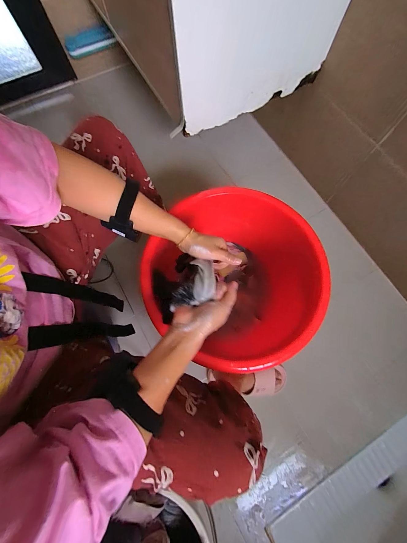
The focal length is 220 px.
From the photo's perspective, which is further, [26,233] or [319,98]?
[319,98]

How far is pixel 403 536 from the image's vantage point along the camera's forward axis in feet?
2.159

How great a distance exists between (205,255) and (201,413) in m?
0.239

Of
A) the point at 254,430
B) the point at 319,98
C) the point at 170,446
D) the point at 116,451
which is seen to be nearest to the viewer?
the point at 116,451

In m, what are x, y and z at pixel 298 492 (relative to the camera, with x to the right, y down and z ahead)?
(0.270, 0.628, 0.622)

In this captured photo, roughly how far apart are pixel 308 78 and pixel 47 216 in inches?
32.90

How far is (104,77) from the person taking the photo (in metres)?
1.048

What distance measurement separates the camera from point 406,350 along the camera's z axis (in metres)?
0.692

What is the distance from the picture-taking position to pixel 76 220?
44.3cm

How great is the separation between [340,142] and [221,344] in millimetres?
746

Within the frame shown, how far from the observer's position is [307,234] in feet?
1.563

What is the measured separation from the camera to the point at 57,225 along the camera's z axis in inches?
16.76

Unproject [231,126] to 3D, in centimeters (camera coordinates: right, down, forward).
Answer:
(12.5, -65.6, 99.0)

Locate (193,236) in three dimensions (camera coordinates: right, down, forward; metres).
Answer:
(-0.018, -0.061, 0.383)

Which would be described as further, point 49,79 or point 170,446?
point 49,79

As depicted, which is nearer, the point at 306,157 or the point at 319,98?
the point at 319,98

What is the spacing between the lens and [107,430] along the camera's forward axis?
0.245 metres

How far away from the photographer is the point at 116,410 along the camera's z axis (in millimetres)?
257

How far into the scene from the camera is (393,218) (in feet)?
2.264

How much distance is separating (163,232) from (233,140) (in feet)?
2.856

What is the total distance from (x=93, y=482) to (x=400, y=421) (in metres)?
0.877

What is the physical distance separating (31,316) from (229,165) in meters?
1.052

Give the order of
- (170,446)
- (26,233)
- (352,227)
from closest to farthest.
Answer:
(170,446)
(26,233)
(352,227)
